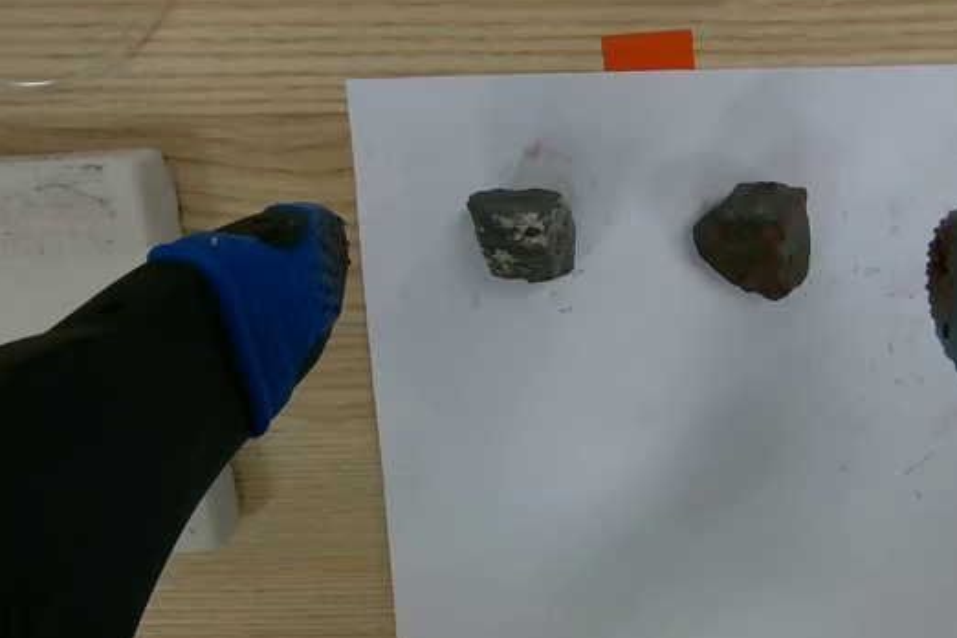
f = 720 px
The white block at column 68, row 217 is where the grey mineral at column 521, row 235 has to end up. Which way does it move, left or right?
Answer: left
From the brown mineral at column 754, row 239, in which camera directions and by how much does the white block at column 68, row 217 lie? Left/right, up/down, forward/back please. In inches, please.
Answer: 5.9 left, then 0.2 up, then 0.3 forward
Is the width of the brown mineral at column 754, row 239 shorter than 2 in?
Answer: Yes
